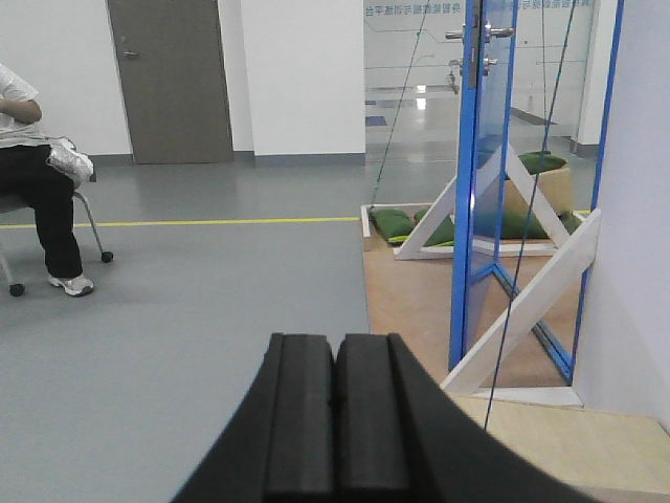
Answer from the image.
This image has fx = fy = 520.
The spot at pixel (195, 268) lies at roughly 2.618 meters from the camera.
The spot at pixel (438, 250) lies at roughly 2.578 meters from the camera.
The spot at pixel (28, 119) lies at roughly 2.232 meters from the camera.
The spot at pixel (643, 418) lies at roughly 1.083 meters from the camera.
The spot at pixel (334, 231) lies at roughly 3.069 meters from the camera.
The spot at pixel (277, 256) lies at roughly 2.724 meters from the camera.
